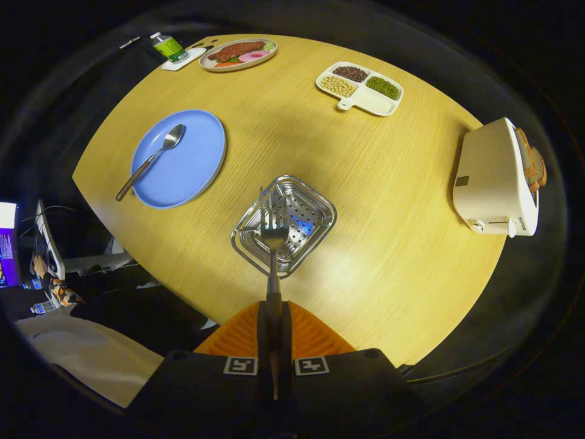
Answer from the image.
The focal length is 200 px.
What's the range from the camera to the glossy perforated steel cutlery holder near (308, 210)? Give it in cm. Number only.
=> 27.5
What's the range from the camera to the surface at (411, 338)? Give it in cm. Number only.
=> 26.0
What's the range from the camera to the surface at (414, 137)? Give it in cm. Number only.
=> 29.0
What's the range from the camera to the surface at (418, 265)? Give it in cm. Number only.
=> 27.4
What's the range from the camera to the surface at (389, 168)? Give it in cm. Number only.
=> 29.0
